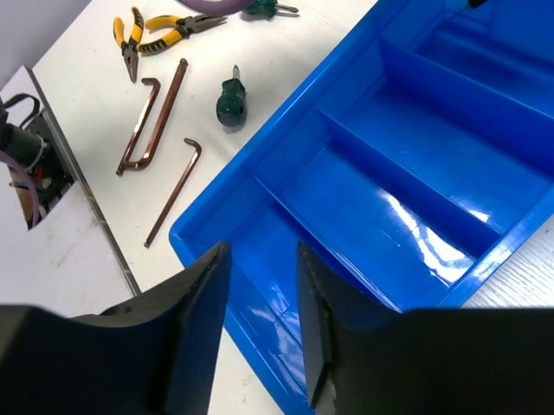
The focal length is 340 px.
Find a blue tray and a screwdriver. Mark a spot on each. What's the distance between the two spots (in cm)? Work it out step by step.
Blue tray: at (448, 101), depth ≈ 29.1 cm
Screwdriver: at (231, 103), depth ≈ 39.2 cm
Gap in the image plane ≈ 20.4 cm
Depth gap = 39.2 - 29.1 = 10.1 cm
Straight-line distance = √(gap in the image plane² + depth gap²) = √(20.4² + 10.1²) = 22.8 cm
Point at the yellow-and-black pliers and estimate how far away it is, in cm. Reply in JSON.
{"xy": [130, 54], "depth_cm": 54.8}
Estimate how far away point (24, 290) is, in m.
0.490
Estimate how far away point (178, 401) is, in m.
0.077
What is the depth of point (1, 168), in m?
0.632
